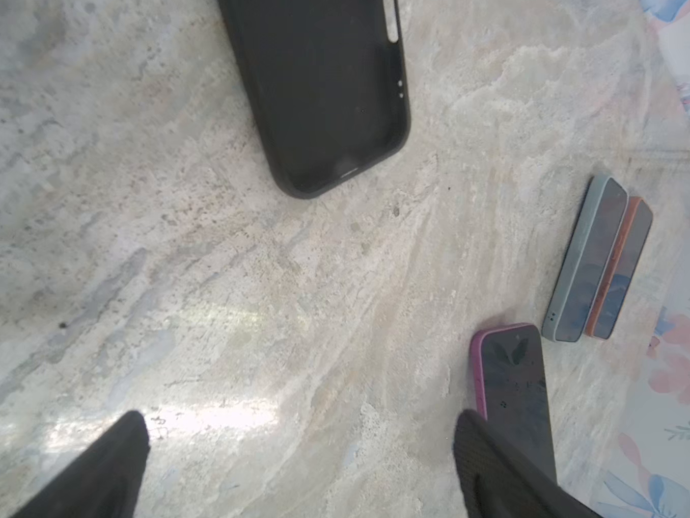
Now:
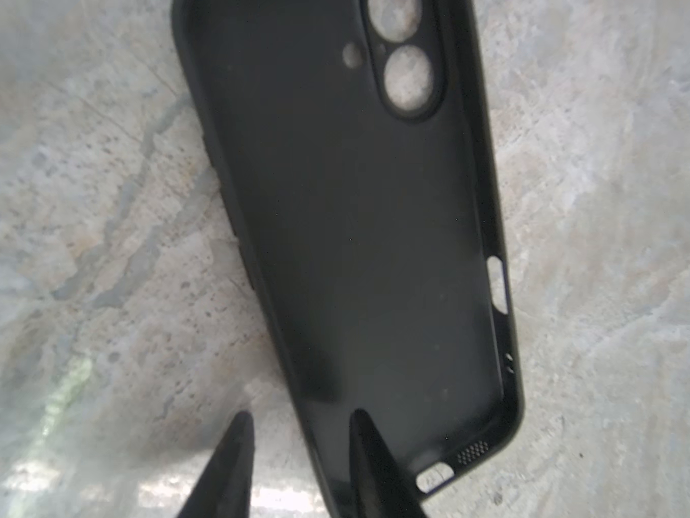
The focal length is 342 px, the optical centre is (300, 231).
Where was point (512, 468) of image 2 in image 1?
[404, 188]
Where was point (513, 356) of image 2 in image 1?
[403, 83]
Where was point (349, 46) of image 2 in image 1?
out of view
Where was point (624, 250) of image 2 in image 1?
[474, 26]
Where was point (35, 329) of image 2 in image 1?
out of view
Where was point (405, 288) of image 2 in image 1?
[325, 8]
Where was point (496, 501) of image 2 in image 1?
[395, 213]
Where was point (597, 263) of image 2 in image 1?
[457, 32]
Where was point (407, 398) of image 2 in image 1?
[330, 106]
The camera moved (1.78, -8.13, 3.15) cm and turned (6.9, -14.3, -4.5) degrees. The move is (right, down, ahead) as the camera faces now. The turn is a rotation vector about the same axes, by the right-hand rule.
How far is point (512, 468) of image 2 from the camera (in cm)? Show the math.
Match in image 1: (404, 188)
Lens distortion: small, but non-square pixels can throw off triangulation
Estimated depth ~ 13.4 cm
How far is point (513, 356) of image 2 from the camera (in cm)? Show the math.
Match in image 1: (403, 83)
Lens distortion: small, but non-square pixels can throw off triangulation
Estimated depth ~ 11.8 cm
